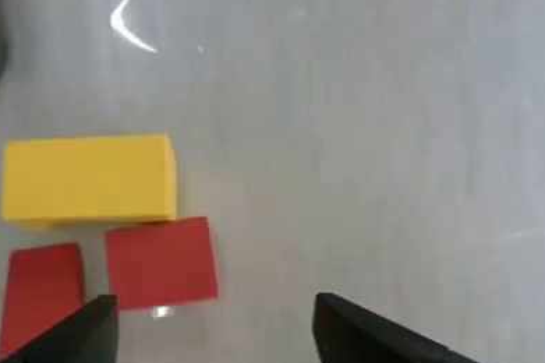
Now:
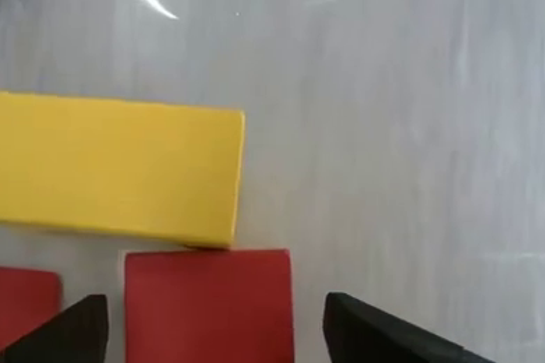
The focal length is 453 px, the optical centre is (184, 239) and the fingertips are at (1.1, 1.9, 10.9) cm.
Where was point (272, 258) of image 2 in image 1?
[196, 223]
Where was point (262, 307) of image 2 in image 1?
[193, 254]
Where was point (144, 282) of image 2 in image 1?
[118, 247]
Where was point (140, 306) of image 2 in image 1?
[117, 263]
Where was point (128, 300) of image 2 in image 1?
[109, 261]
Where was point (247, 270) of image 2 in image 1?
[181, 232]
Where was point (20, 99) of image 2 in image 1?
[29, 145]
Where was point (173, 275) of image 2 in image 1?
[136, 241]
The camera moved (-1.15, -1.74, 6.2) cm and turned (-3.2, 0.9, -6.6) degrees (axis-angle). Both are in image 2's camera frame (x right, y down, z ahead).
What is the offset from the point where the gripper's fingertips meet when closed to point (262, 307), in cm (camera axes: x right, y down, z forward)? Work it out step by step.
Same point in image 1: (193, 254)
Lens distortion: small
Without the rotation = (193, 254) rotated by (3.2, -0.9, 6.6) degrees = (186, 229)
Parallax in y = 229 - 307 = -78 px
Pixels from centre = 229 - 239 = -10 px
Depth = (focal length * move down - pixels from centre * move ahead) / parallax = (453 * (-1.74) - (-10) * 6.2) / (-78) = (-788.22 - (-62)) / (-78) = -726.22 / (-78) = 9.3 cm
Right of the camera = (x - centre x) * depth / focal length = (262 - 184) * 9.3 / 453 = 1.6 cm
Down from the camera = (y - centre y) * depth / focal length = (307 - 239) * 9.3 / 453 = 1.4 cm
Offset = (right, down, depth) - fingertips = (1.6, 1.4, 9.3) - (1.1, 1.9, 10.9) = (0.5, -0.5, -1.6) cm
Between the fingers? yes
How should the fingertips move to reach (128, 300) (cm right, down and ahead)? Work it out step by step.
Same point in image 1: (109, 261)
Lens distortion: small
Without the rotation = (109, 261) rotated by (3.2, -0.9, 6.6) degrees = (101, 227)
Parallax in y = 227 - 300 = -73 px
Pixels from centre = 227 - 239 = -12 px
Depth = (focal length * move down - pixels from centre * move ahead) / parallax = (453 * (-1.74) - (-12) * 6.2) / (-73) = (-788.22 - (-74.4)) / (-73) = -713.82 / (-73) = 9.8 cm
Right of the camera = (x - centre x) * depth / focal length = (128 - 184) * 9.8 / 453 = -1.2 cm
Down from the camera = (y - centre y) * depth / focal length = (300 - 239) * 9.8 / 453 = 1.3 cm
Offset = (right, down, depth) - fingertips = (-1.2, 1.3, 9.8) - (1.1, 1.9, 10.9) = (-2.3, -0.6, -1.1) cm
Between the fingers? maybe
